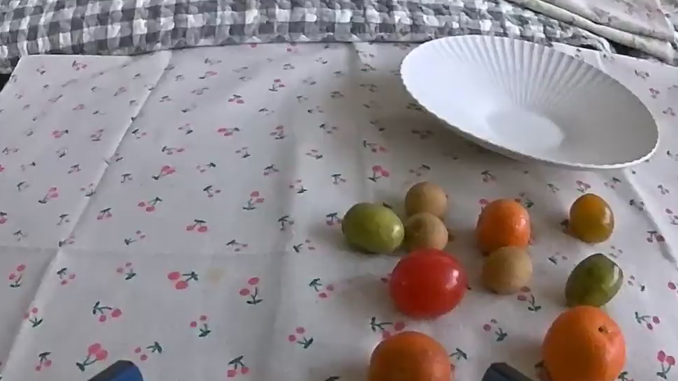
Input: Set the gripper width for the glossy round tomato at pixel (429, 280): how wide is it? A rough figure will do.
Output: ~0.04 metres
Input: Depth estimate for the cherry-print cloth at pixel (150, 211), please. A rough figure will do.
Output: ~0.33 metres
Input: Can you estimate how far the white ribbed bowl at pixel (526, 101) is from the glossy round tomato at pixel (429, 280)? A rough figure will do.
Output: ~0.25 metres
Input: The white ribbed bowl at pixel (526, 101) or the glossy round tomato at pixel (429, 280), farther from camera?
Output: The white ribbed bowl
